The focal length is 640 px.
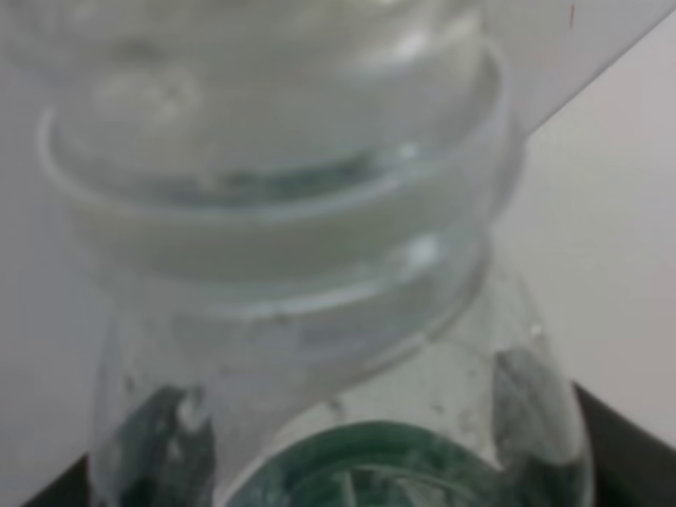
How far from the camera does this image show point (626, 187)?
263 millimetres

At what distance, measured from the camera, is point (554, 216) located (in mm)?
257

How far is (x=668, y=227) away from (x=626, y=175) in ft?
0.13

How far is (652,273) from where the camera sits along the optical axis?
0.725 ft

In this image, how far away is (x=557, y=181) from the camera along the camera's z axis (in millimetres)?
277

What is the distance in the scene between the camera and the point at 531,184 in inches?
10.95

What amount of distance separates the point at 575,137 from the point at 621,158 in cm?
2.8

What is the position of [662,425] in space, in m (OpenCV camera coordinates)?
(0.086, 0.047, 0.172)

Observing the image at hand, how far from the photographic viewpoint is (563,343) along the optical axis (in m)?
0.20

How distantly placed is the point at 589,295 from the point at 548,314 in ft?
0.06

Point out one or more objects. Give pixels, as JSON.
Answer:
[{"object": "bottle", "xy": [296, 264]}]

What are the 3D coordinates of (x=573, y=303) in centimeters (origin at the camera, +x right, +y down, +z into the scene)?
(7.9, 1.8, 21.6)

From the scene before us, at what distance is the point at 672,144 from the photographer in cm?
28.4

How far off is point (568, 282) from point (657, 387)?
51 mm

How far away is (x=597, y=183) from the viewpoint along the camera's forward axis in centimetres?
27.0
